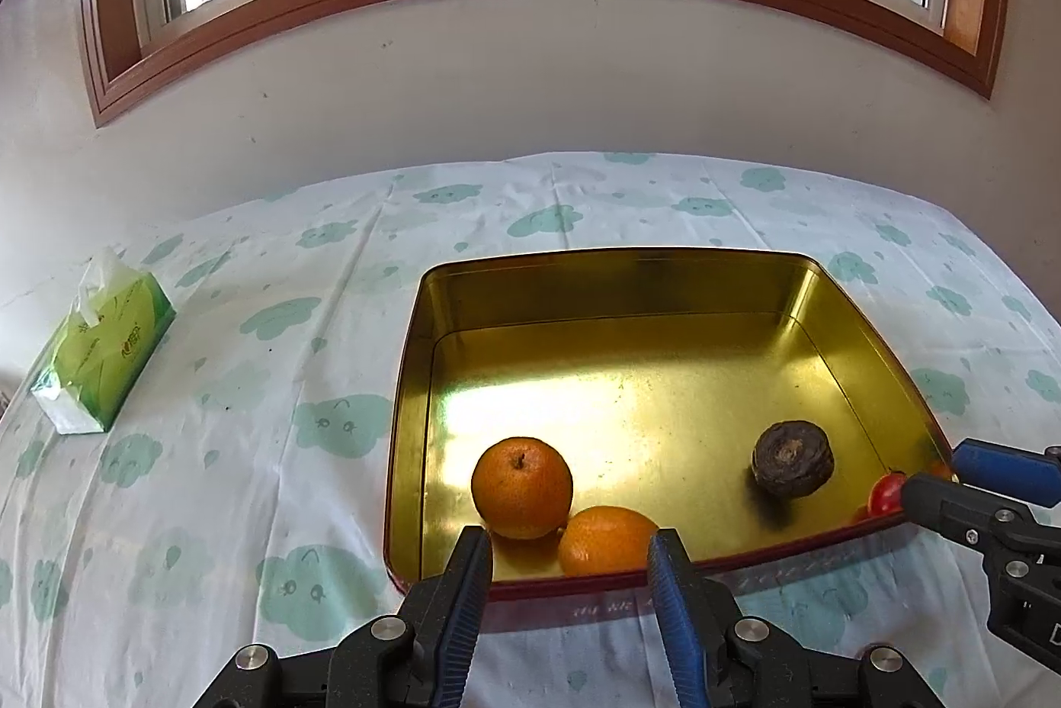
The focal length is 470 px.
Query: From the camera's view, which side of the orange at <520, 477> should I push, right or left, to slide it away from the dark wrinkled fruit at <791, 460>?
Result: Right.
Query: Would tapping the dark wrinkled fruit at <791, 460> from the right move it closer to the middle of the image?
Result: Yes.
